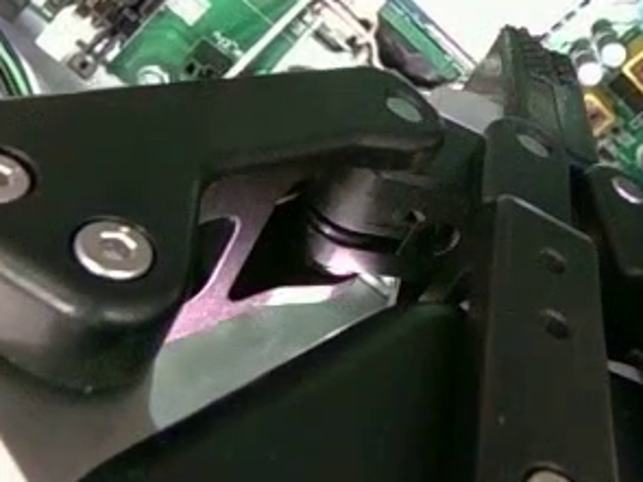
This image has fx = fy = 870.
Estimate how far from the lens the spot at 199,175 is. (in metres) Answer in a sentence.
The z-distance from the camera to the spot at 199,175 is 0.089 m.

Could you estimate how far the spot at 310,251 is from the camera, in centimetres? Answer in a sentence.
The depth of the spot at 310,251 is 11.7 cm.

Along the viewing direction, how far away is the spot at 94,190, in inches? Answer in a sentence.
Relative to the camera, the spot at 94,190 sits at a depth of 3.2 in.

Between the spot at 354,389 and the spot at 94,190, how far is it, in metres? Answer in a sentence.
The distance separating the spot at 94,190 and the spot at 354,389 is roughly 0.030 m.

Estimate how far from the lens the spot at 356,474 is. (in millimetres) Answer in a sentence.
The estimated depth of the spot at 356,474 from the camera is 71 mm.

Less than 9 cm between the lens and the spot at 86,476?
yes

